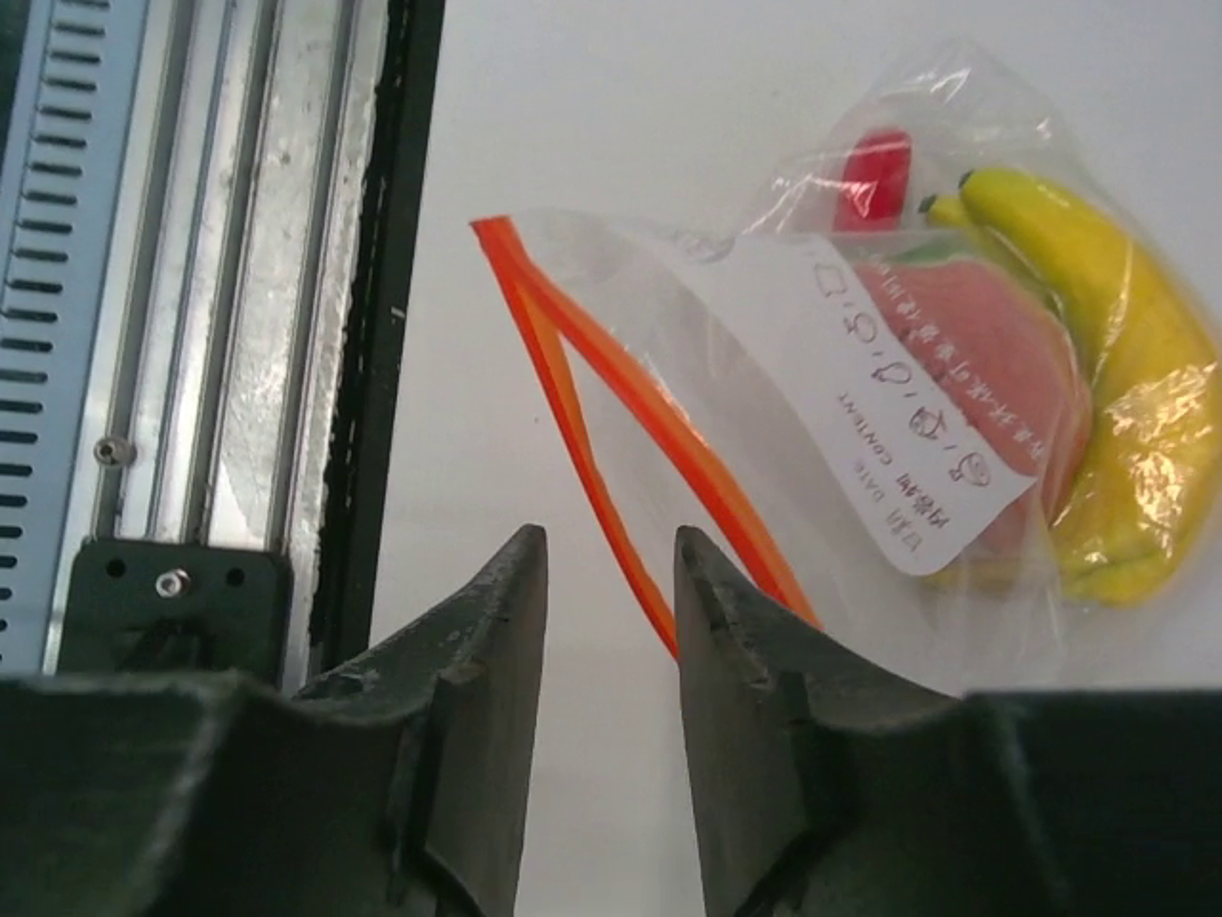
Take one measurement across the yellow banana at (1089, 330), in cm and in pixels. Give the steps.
True size ~ 15.2 cm
Edges: (1034, 177), (1175, 567)
Apparent size = sqrt((1175 - 1034)**2 + (567 - 177)**2) = 415 px
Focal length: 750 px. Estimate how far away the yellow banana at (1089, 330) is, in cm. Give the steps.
Distance = focal length * true size / apparent size = 750 * 15.2 / 415 = 27.5 cm
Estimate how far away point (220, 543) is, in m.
0.272
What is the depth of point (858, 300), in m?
0.220
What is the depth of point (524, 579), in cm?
11.5
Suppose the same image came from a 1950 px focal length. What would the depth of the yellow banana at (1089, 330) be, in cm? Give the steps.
Distance = focal length * true size / apparent size = 1950 * 15.2 / 415 = 71.4 cm
